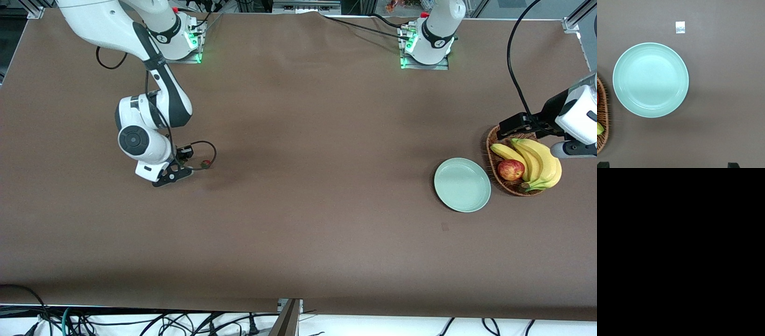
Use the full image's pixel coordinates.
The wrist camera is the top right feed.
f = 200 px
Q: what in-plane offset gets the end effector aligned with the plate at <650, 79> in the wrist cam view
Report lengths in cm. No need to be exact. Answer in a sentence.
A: Shift it 7 cm to the left and 6 cm up.
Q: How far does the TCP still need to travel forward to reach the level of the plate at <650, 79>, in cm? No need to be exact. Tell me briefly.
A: 38 cm in the pointing direction.
